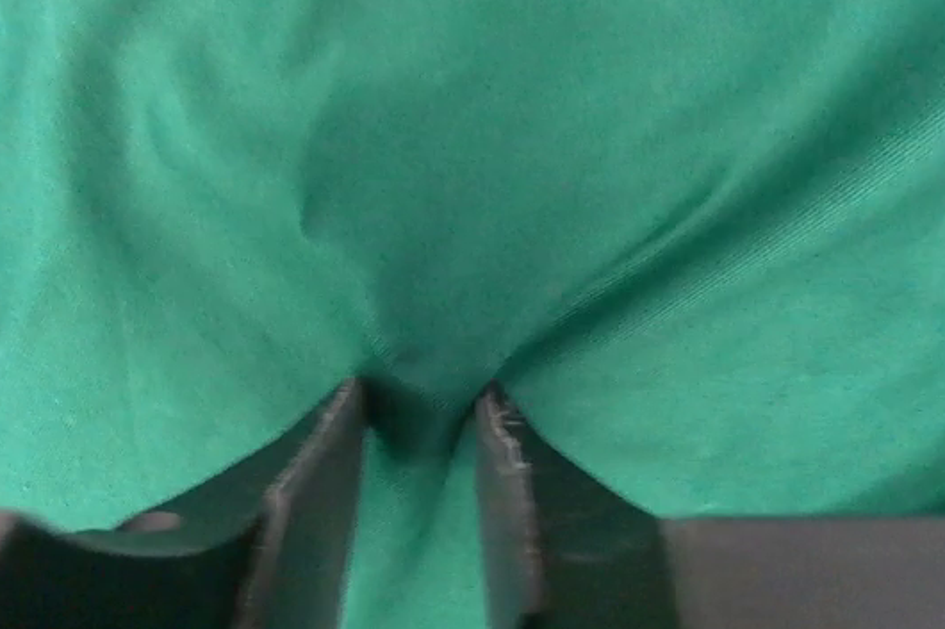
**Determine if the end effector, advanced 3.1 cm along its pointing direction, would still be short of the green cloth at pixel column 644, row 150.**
No.

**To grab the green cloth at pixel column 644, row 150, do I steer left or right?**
right

